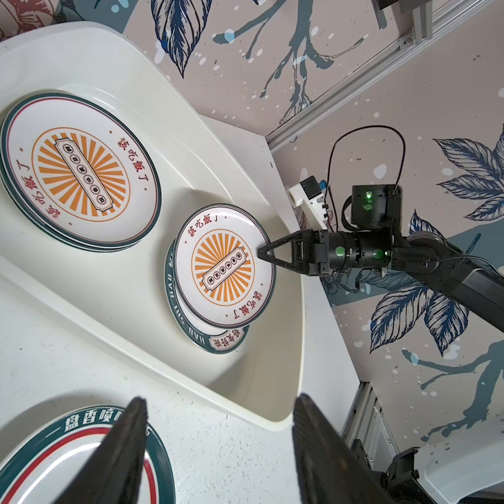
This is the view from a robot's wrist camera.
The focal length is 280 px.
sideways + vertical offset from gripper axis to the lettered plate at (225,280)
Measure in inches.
0.6 inches to the right, 6.2 inches down
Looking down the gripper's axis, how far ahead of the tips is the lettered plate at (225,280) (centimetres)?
around 31.4 centimetres
